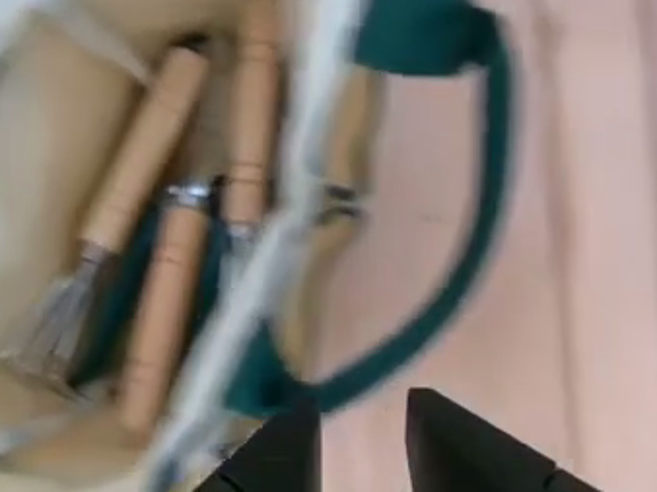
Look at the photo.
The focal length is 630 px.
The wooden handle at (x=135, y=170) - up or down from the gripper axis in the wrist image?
up
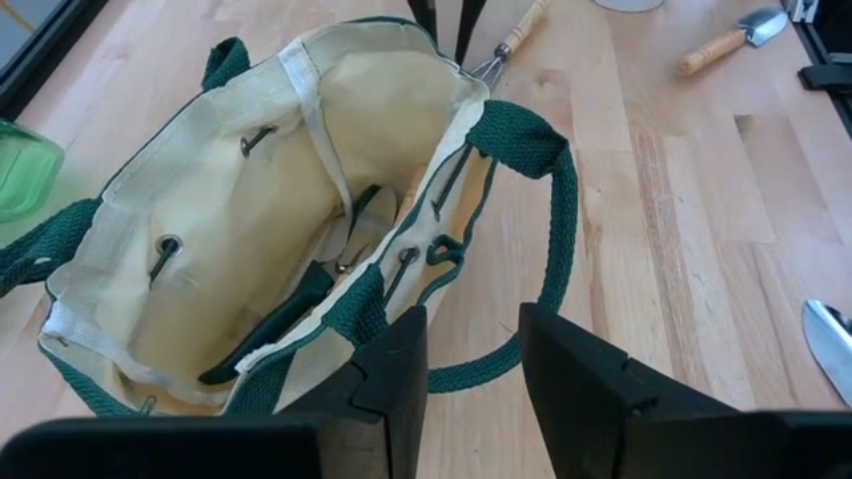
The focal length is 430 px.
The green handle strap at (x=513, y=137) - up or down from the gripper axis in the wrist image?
up
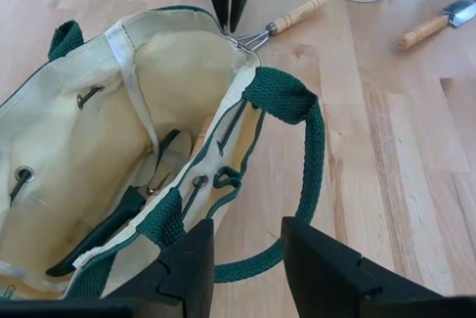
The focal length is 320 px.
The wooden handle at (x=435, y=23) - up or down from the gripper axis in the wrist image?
up
